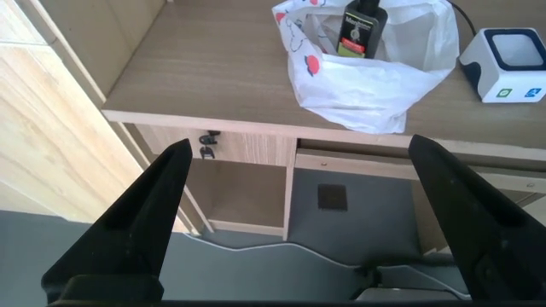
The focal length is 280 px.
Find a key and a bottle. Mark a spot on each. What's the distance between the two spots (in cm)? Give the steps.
Key: pixel (206, 150), depth: about 49.7 cm
Bottle: pixel (363, 31), depth: about 43.7 cm
Offset across the image: about 31.9 cm
Depth offset = 49.7 - 43.7 = 6.0 cm
Distance = sqrt(offset across the image^2 + depth offset^2) = sqrt(31.9^2 + 6.0^2) = 32.5 cm
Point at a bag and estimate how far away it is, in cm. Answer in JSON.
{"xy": [368, 69], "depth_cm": 36.3}
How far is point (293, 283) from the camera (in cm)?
96.5
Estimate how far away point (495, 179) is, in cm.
51.3
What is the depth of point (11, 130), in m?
0.538
